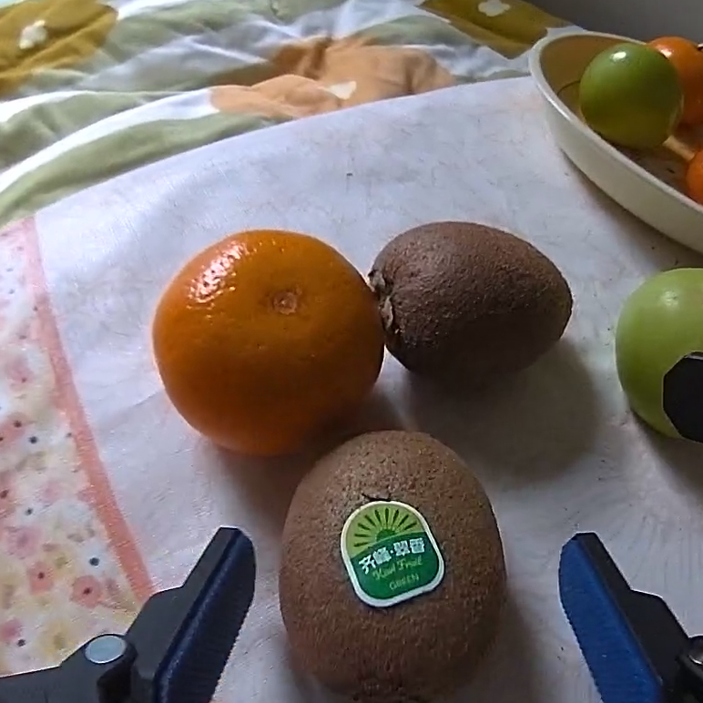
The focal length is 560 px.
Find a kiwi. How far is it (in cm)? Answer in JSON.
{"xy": [403, 655], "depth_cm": 9.6}
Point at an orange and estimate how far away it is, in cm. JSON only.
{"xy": [267, 330], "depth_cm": 11.7}
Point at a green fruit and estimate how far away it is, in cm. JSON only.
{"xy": [692, 309], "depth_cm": 14.2}
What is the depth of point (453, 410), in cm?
16.3
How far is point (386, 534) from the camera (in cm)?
10.3
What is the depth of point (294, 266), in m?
0.125
